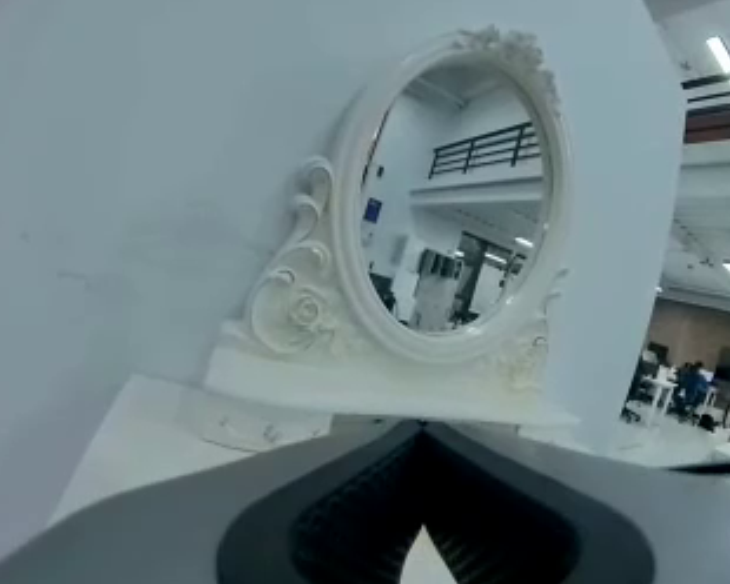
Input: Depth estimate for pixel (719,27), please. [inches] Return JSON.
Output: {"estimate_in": 93.5}
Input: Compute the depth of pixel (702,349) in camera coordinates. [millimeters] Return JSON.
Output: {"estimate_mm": 4586}
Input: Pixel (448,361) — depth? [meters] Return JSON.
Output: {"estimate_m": 0.680}
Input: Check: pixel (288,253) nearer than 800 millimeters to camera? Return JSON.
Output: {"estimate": true}
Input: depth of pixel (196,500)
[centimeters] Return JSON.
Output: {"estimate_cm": 6.9}
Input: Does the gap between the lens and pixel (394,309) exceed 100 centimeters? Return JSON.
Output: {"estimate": false}
